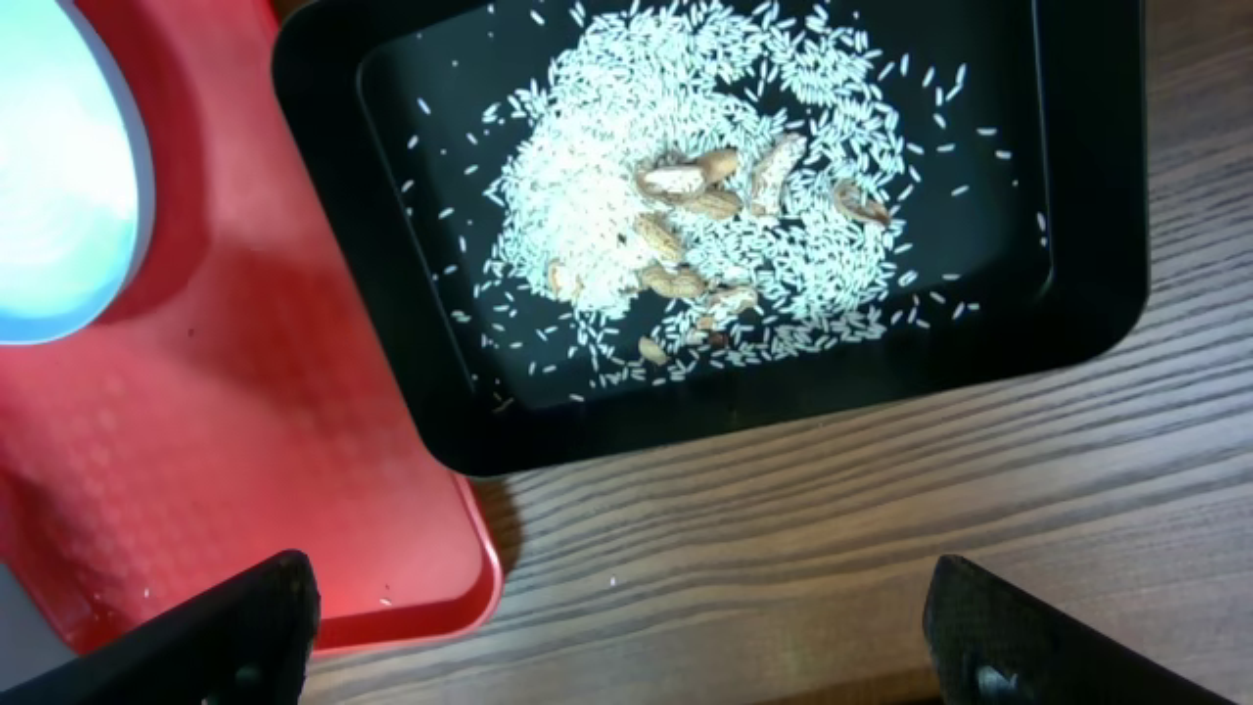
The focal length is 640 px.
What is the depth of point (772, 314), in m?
0.262
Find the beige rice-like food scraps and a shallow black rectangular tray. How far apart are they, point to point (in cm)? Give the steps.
Beige rice-like food scraps: at (684, 196), depth ≈ 24.4 cm
Shallow black rectangular tray: at (1019, 294), depth ≈ 24.7 cm
Gap across the image ≈ 13.7 cm
Depth gap = 24.7 - 24.4 = 0.3 cm
Distance = √(gap across the image² + depth gap²) = √(13.7² + 0.3²) = 13.7 cm
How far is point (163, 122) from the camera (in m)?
0.271
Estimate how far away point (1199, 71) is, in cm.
21.5
